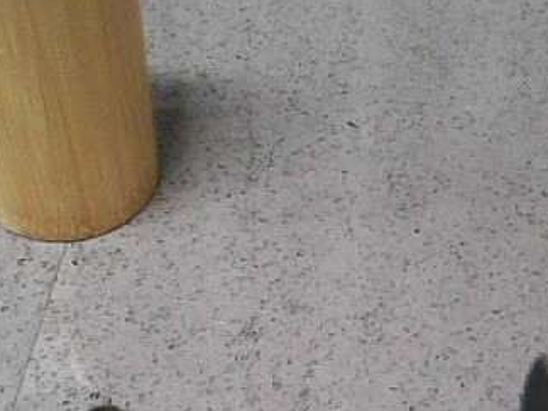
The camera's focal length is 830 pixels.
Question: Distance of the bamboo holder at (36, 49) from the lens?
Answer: 29.4 cm.

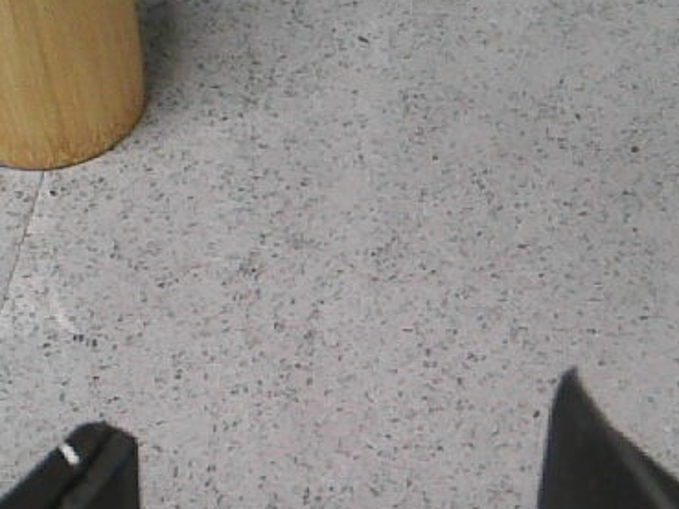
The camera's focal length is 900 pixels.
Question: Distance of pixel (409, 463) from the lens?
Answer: 29.3 cm.

